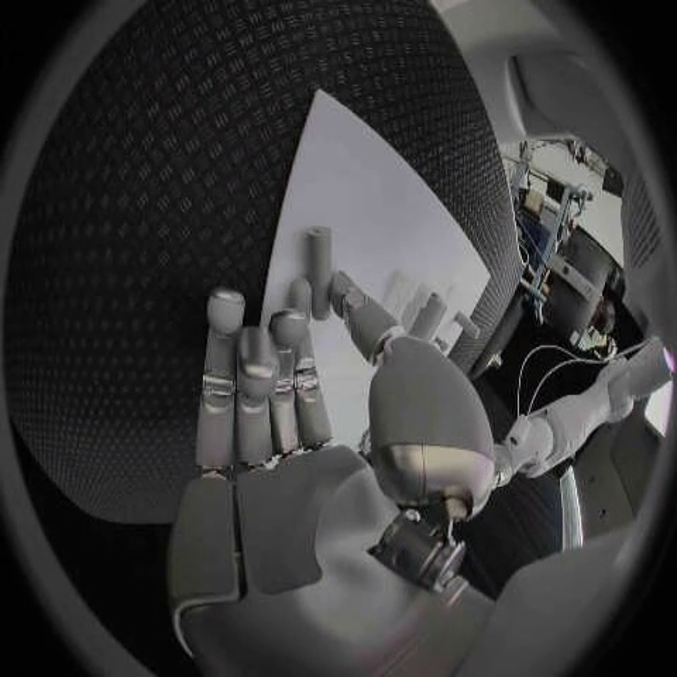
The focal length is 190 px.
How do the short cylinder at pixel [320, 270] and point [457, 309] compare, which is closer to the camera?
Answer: the short cylinder at pixel [320, 270]
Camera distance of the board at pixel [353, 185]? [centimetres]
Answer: 10.4 cm
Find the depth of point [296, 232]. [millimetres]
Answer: 104 mm
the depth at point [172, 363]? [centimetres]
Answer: 10.7 cm
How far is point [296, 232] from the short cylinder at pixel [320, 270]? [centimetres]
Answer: 2.4 cm
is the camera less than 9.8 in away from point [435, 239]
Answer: yes
